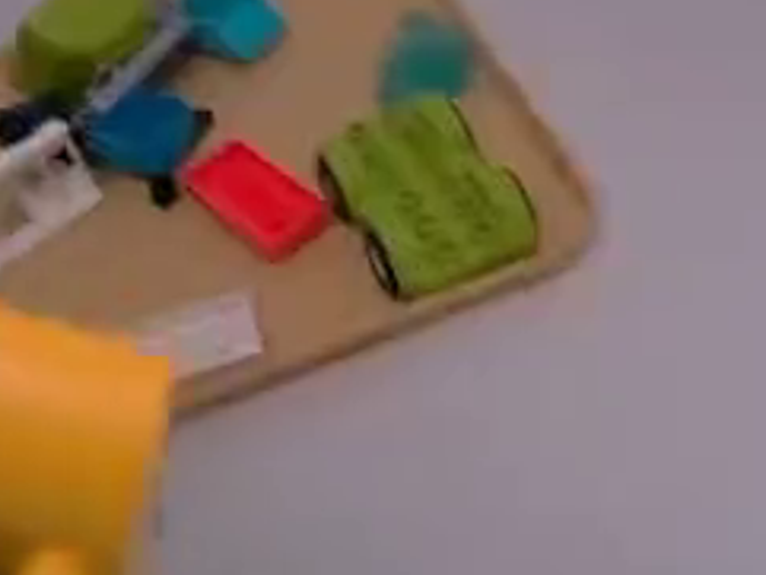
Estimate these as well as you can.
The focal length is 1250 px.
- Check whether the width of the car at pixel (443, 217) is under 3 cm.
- No
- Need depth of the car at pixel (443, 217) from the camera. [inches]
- About 18.5 in from the camera.
